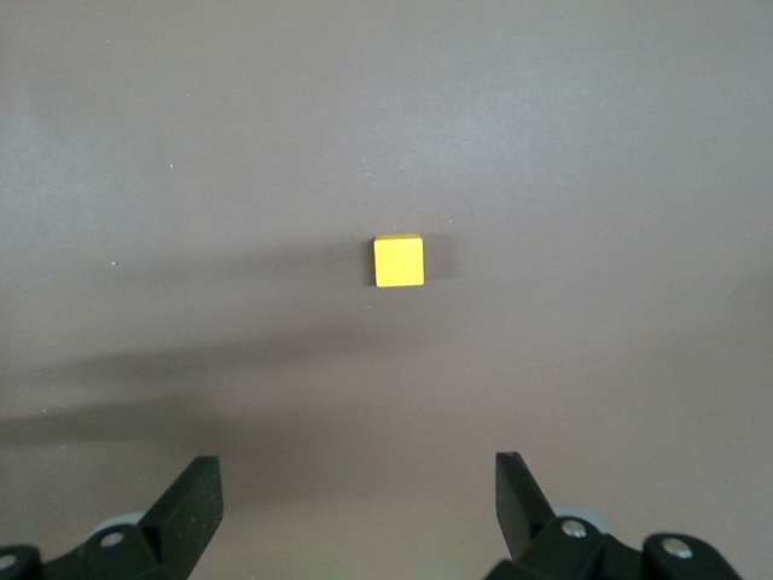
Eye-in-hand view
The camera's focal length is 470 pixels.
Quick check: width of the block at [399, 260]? Just about 2.1 inches.
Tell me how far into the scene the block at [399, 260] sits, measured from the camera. The camera is 19.9 inches from the block at [399, 260].
